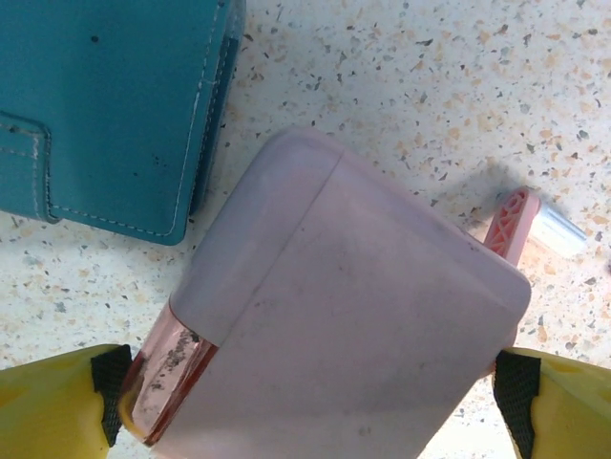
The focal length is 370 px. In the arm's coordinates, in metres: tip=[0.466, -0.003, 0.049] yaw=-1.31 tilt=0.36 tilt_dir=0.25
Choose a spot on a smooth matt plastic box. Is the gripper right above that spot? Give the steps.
Smooth matt plastic box: at (343, 315)
Going straight down, the gripper lands at: (310, 365)
Error right in the image ≈ 0.007 m
Error up in the image ≈ 0.018 m
Image right, in the arm's axes = (cos(yaw), sin(yaw)) = (cos(-1.31), sin(-1.31)) = (0.258, -0.966)
Image up, in the arm's axes = (-sin(yaw), cos(yaw)) = (0.966, 0.258)
Move = error right × image right + error up × image up = 0.007 × (0.258, -0.966) + 0.018 × (0.966, 0.258) = (0.019, -0.002) m
New position = tip + move = (0.466, -0.003) + (0.019, -0.002) = (0.485, -0.005) m
Distance to move = √(0.019² + (-0.002)²) = 0.019 m
Lined up (within 0.02 m)? 0.019 < 0.02, so yes
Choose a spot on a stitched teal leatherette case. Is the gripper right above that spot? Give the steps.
Stitched teal leatherette case: at (105, 105)
Going straight down, the gripper lands at: (310, 365)
Error right in the image ≈ -0.058 m
Error up in the image ≈ 0.067 m
Image right, in the arm's axes = (cos(yaw), sin(yaw)) = (cos(-1.31), sin(-1.31)) = (0.258, -0.966)
Image up, in the arm's axes = (-sin(yaw), cos(yaw)) = (0.966, 0.258)
Move = error right × image right + error up × image up = -0.058 × (0.258, -0.966) + 0.067 × (0.966, 0.258) = (0.050, 0.073) m
New position = tip + move = (0.466, -0.003) + (0.050, 0.073) = (0.516, 0.070) m
Distance to move = √(0.050² + 0.073²) = 0.088 m
Lined up (within 0.02 m)? 0.088 ≥ 0.02, so no
